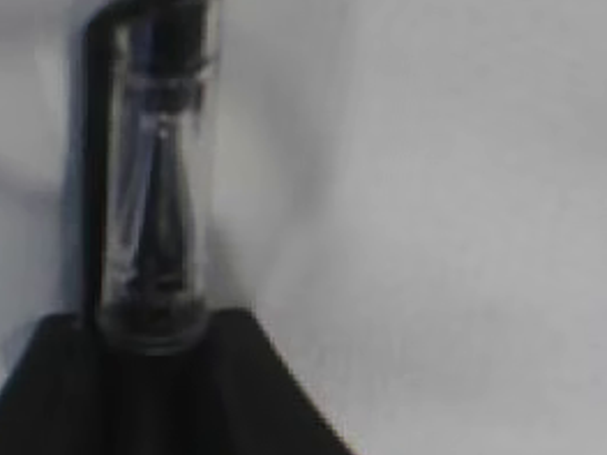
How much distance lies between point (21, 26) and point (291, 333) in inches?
1.69

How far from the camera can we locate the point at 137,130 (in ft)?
0.341

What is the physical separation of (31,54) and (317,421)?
44mm

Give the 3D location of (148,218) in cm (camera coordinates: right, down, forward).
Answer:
(-1.5, -0.1, 10.7)

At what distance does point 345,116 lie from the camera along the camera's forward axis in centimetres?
11.0

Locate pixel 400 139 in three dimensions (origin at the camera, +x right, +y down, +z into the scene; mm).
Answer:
(9, -9, 111)

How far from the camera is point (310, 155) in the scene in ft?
0.368

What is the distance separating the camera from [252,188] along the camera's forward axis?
114 millimetres

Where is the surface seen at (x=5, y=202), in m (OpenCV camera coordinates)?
(-0.031, -0.002, 0.116)

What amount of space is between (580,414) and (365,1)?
50 mm

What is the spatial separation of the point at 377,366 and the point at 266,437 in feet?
0.108

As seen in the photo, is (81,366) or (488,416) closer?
(81,366)

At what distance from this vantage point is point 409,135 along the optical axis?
11.1 centimetres

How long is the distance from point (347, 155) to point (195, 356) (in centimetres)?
2.4

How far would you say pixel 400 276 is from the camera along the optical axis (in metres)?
0.119

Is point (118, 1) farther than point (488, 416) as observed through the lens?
No

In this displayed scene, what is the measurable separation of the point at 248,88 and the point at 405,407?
4.0cm

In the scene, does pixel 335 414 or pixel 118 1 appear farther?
pixel 335 414

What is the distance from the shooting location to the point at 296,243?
11.7 centimetres

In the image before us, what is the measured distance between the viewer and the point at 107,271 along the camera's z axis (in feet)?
0.367

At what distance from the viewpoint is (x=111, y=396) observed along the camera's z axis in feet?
0.366
